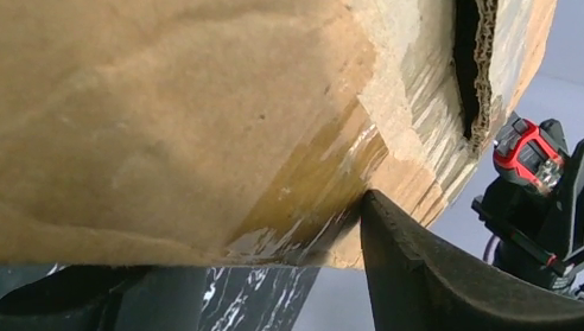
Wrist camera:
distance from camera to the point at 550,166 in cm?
That's 30.4 cm.
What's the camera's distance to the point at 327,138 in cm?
Looks like 10.0 cm.
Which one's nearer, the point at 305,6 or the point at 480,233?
Looks like the point at 305,6.
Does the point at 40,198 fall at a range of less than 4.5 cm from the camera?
No.
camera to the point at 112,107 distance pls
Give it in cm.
Somewhere near 5.8 cm.
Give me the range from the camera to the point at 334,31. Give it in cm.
Its depth is about 8.1 cm.
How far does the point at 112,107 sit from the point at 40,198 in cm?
1.4 cm
